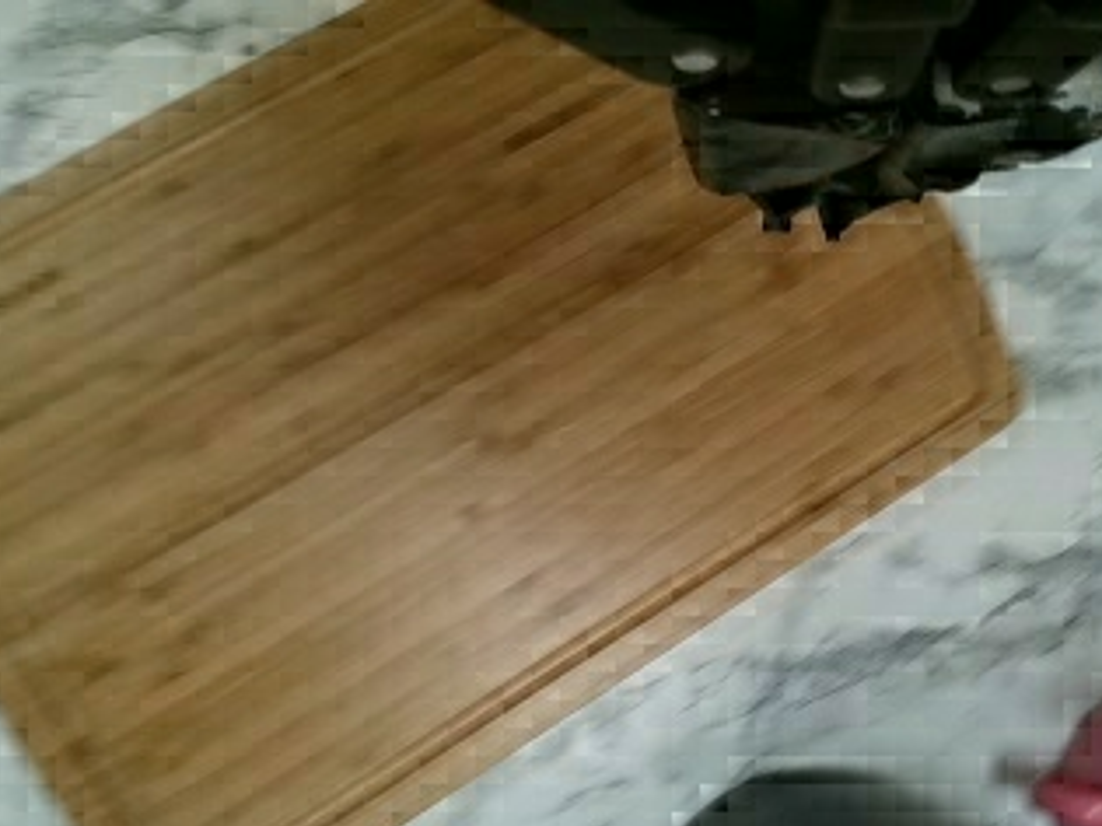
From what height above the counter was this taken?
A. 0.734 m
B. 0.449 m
B. 0.449 m
